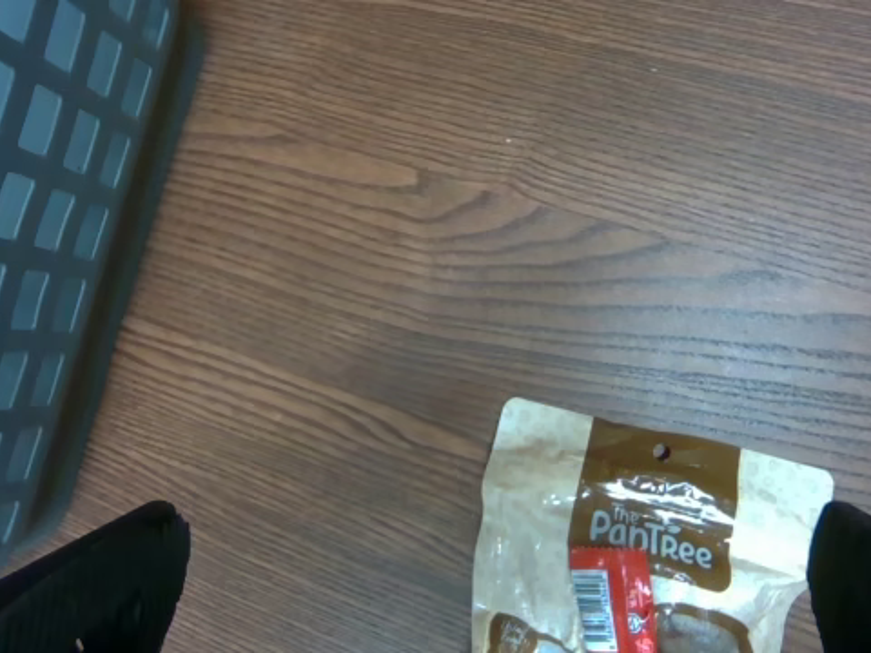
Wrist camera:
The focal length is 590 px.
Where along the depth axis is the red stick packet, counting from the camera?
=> The depth is 26.1 centimeters.
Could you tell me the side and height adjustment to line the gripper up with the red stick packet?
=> 5.4 centimeters right and 13.9 centimeters down should do it.
